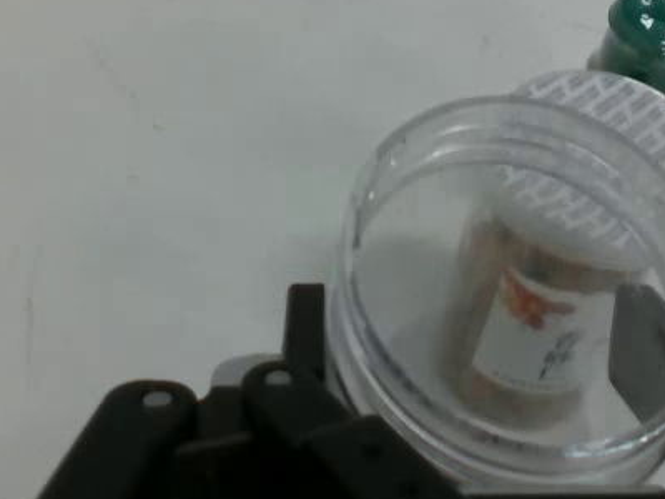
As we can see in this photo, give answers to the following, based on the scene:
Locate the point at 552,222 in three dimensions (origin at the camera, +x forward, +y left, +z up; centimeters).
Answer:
(27.2, -5.9, 0.7)

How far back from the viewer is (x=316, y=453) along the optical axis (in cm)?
11.8

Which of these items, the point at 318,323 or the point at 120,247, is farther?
the point at 120,247

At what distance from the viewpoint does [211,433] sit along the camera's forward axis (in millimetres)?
142

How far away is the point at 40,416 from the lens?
14.01 inches

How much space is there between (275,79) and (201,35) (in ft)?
0.15

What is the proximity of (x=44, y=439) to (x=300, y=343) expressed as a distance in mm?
214

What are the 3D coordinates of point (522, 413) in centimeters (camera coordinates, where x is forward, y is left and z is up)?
(34.9, -6.5, -5.6)

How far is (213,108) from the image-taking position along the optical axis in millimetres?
444

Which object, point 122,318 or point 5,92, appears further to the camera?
point 5,92

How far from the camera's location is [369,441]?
0.393ft

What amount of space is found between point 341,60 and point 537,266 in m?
0.21

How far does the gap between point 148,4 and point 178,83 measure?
56mm

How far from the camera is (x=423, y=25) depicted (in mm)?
482

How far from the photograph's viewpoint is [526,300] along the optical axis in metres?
0.30

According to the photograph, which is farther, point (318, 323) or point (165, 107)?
point (165, 107)

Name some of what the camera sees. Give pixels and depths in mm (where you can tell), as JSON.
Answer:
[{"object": "clear jar", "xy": [364, 235]}, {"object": "white-lidded jar", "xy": [620, 143]}, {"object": "green-capped bottle", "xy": [660, 22], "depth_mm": 341}]

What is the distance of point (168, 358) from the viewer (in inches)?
14.61
